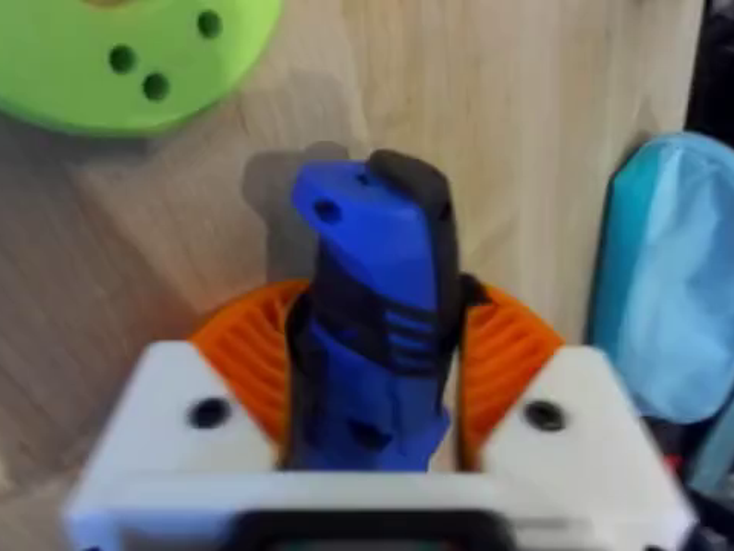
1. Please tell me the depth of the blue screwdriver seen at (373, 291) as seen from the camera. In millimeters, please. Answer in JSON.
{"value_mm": 165}
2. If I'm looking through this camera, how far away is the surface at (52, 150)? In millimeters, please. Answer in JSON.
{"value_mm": 128}
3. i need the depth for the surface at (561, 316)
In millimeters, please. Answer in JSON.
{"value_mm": 388}
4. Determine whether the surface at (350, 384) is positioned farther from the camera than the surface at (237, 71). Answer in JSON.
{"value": true}
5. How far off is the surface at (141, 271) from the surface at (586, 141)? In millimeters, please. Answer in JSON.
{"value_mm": 262}
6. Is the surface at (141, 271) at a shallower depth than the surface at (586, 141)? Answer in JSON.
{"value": true}
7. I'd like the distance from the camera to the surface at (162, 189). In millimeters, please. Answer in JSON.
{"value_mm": 150}
